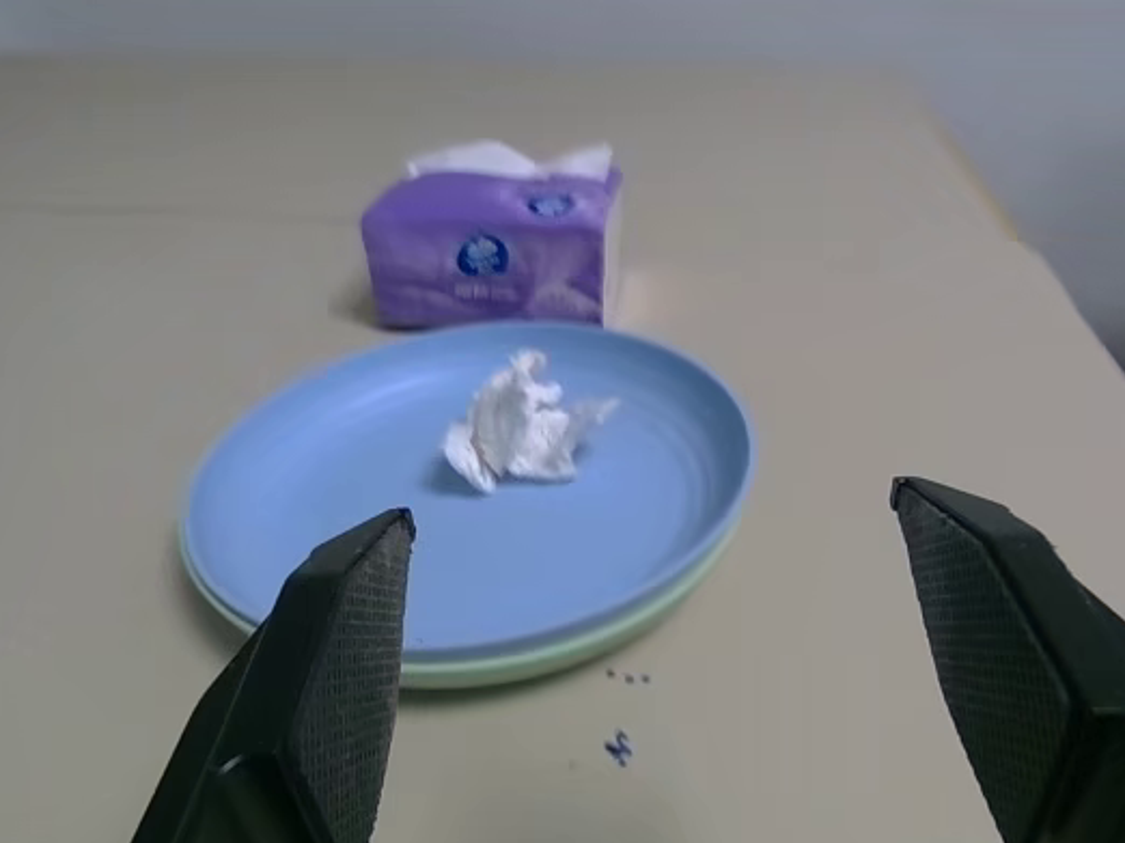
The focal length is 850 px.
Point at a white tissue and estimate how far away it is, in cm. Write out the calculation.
Pixel: (520, 434)
Opposite edges: (486, 492), (554, 384)
Size in the image = √((554 − 486)² + (492 − 384)²) = 128 px
Physical size ≈ 5.0 cm
Distance from the camera = focal length × physical size / size in the image = 850 × 5.0 / 128 = 33.2 cm
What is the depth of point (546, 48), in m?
0.855
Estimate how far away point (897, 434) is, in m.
0.360
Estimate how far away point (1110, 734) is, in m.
0.078
